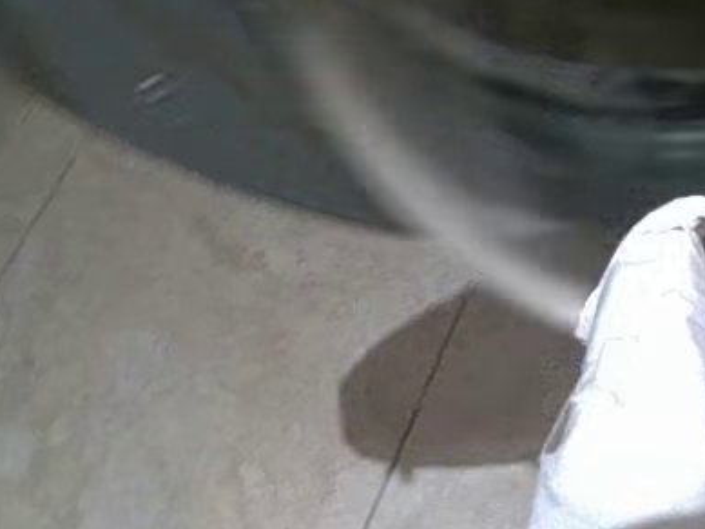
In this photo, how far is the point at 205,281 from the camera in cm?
90.1

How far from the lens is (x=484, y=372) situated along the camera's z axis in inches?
31.60

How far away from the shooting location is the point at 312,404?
2.702ft

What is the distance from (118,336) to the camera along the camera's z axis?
2.938ft

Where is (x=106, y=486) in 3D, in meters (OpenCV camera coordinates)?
(-0.159, 0.150, 0.834)

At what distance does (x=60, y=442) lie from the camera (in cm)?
86.1

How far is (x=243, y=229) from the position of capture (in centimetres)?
91.7

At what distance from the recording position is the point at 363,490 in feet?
2.563

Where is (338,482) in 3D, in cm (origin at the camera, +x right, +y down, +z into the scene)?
(-0.6, 14.4, 78.9)

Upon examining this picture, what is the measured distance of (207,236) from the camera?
92.2 cm

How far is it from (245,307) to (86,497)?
16.7 cm

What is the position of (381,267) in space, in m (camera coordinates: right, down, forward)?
(0.025, 0.003, 0.869)

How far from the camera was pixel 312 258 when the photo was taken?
88.7 centimetres
